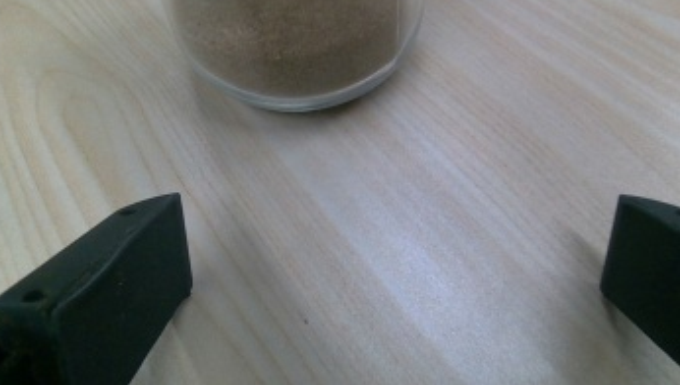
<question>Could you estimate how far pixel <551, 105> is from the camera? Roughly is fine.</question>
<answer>13cm</answer>
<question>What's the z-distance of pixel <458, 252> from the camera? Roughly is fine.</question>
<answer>11cm</answer>
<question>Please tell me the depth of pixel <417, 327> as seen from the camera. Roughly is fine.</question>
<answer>10cm</answer>
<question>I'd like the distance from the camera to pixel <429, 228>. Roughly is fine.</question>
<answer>11cm</answer>
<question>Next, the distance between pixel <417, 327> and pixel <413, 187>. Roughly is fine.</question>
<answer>4cm</answer>
